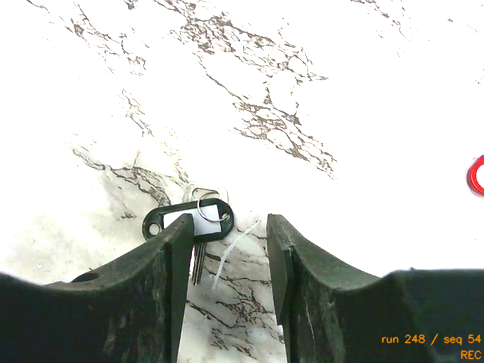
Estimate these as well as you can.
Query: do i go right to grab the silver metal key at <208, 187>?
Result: No
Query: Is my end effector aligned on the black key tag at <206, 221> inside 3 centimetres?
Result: Yes
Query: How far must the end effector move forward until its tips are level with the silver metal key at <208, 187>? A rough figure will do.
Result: Moving straight along its axis, the tool tip reaches the level of the silver metal key at <208, 187> after 2 centimetres.
